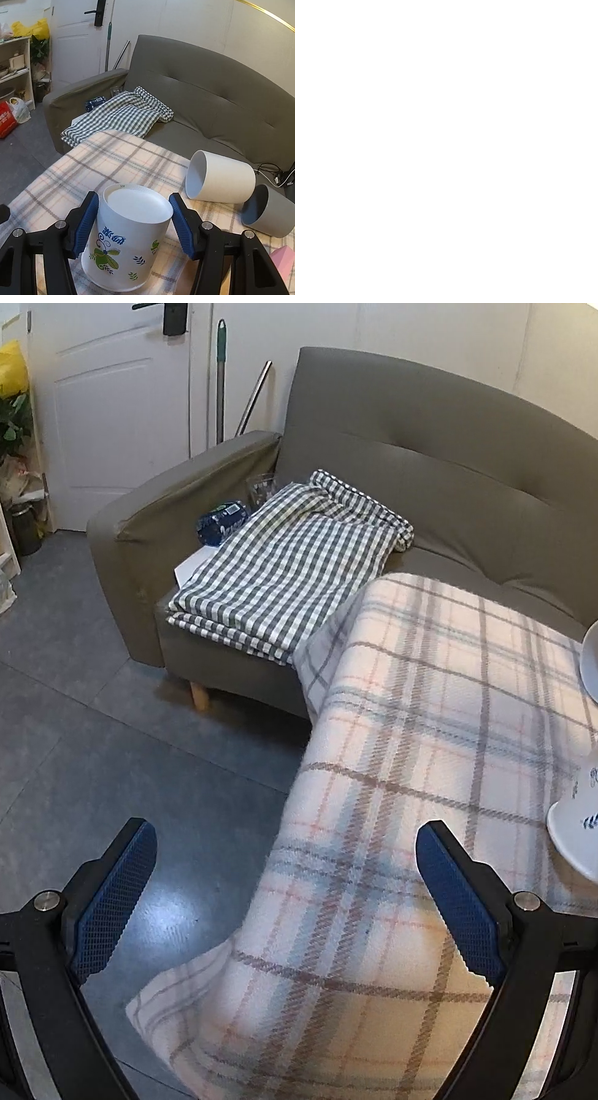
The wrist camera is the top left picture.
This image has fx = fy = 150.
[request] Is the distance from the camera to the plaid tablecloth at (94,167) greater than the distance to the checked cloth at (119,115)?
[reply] no
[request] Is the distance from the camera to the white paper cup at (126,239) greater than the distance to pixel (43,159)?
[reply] no
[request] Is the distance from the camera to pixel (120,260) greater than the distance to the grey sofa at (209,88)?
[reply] no
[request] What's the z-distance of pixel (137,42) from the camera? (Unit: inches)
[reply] 30.7 inches
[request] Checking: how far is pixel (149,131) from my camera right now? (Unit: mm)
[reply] 719 millimeters
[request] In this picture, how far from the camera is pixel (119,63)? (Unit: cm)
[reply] 97.6 centimeters
